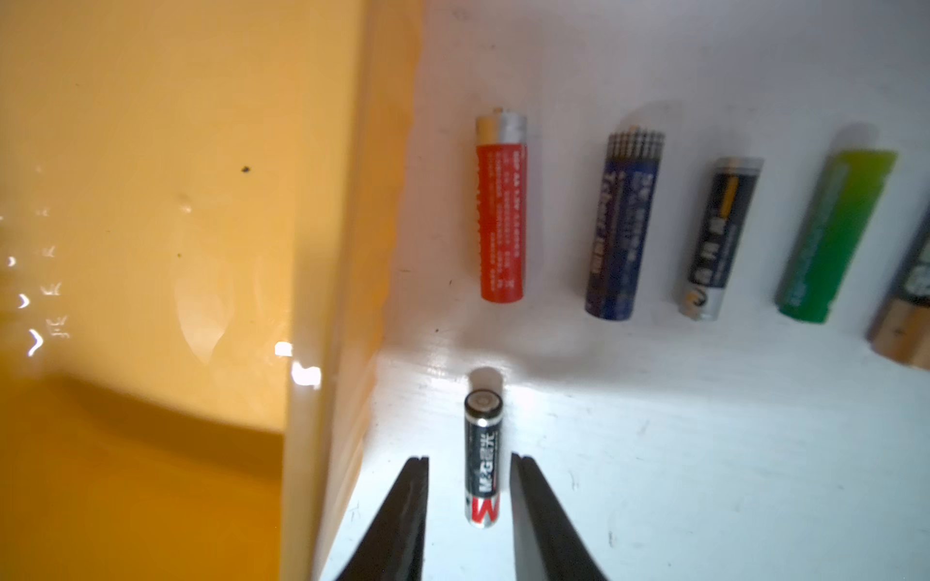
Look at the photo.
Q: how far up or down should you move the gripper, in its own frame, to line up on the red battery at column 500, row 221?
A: Move 2.5 in up.
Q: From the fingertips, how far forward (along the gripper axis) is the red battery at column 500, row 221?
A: I'd say 0.9 in.
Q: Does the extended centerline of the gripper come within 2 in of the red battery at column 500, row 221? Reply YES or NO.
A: NO.
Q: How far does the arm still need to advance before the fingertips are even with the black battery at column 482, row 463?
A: Approximately 0.5 in.
